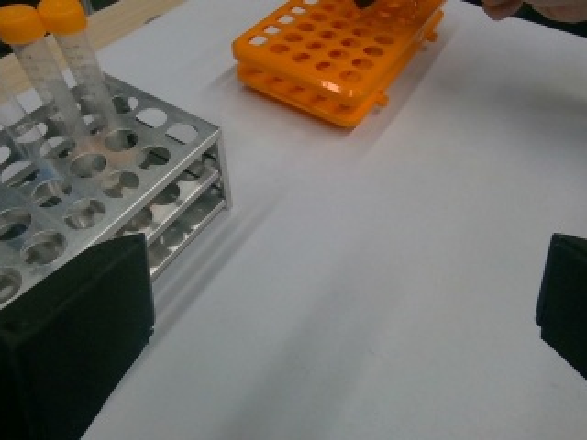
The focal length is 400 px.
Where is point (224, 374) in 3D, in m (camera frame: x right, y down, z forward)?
(-0.039, 0.088, 0.226)

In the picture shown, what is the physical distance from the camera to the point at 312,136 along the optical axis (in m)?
0.34

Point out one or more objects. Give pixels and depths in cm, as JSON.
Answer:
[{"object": "metal rack", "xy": [13, 228], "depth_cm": 19.4}]

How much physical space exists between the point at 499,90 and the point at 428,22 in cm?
9.9

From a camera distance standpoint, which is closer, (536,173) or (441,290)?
(441,290)

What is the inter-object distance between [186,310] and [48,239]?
8.9 cm

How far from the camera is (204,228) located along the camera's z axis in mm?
283

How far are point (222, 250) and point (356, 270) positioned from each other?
0.09 metres

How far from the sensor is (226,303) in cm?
25.1

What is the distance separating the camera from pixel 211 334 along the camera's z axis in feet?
0.78

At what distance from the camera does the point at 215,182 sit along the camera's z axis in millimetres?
277

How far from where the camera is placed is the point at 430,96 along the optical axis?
383 millimetres

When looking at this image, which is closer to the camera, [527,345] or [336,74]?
[527,345]

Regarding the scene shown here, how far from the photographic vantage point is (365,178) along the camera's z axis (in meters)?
0.32

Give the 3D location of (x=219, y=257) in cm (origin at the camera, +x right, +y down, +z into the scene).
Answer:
(-5.0, 2.5, 27.0)

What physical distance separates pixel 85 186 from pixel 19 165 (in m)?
0.04

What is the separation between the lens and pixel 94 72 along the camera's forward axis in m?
0.23

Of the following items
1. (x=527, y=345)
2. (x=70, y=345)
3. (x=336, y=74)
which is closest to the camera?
(x=70, y=345)
